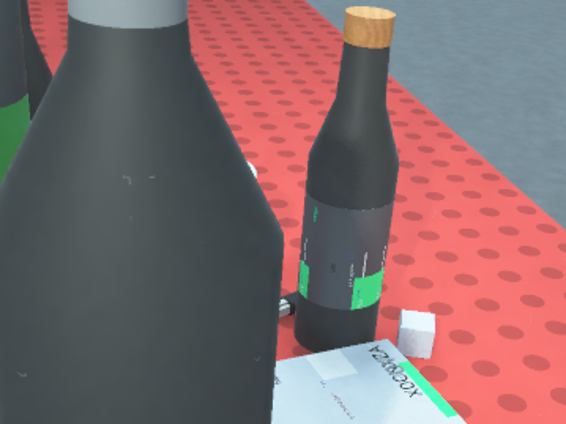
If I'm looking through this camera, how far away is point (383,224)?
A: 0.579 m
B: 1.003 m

A

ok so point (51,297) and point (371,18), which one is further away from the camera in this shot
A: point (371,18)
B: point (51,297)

A

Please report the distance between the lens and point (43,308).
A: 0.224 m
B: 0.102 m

A

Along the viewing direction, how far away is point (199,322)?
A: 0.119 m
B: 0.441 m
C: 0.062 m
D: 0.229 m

D

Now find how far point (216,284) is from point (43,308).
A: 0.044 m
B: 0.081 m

A

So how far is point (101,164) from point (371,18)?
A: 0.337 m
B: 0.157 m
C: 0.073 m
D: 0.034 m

A

